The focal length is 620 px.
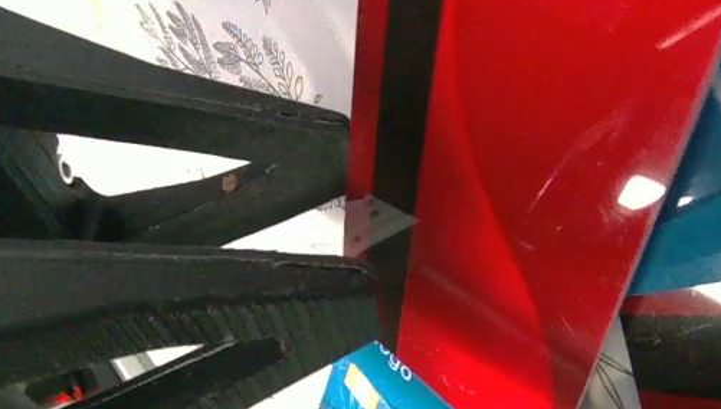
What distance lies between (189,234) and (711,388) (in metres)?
0.095

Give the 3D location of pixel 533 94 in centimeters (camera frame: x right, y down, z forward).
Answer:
(2.3, -1.4, 8.1)

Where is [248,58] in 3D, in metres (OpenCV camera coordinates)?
(-0.025, -0.033, 0.142)

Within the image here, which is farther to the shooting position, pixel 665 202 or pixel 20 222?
pixel 20 222

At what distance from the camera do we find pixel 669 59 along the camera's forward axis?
0.066 meters

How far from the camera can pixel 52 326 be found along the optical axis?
0.232 feet

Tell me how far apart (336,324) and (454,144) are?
3.2 cm

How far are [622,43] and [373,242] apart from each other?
0.060m

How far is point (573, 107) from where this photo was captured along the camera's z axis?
0.077m

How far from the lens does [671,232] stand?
7.1cm

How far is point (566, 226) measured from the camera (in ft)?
0.270

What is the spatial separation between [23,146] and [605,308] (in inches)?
4.06

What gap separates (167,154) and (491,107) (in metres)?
0.140

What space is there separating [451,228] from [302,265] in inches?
1.07

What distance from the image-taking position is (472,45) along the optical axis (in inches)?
3.40

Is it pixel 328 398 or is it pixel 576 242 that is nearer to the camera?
pixel 576 242

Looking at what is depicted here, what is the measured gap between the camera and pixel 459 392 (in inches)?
4.30

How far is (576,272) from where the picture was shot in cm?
8.3

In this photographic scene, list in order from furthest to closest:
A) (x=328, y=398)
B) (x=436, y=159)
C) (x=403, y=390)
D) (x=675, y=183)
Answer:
(x=328, y=398) → (x=403, y=390) → (x=436, y=159) → (x=675, y=183)

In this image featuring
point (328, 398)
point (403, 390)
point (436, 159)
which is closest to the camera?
point (436, 159)

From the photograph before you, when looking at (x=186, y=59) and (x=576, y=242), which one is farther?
(x=186, y=59)

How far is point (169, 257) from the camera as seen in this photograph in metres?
0.080

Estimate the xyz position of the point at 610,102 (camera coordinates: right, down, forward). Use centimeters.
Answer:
(3.0, -1.2, 7.2)
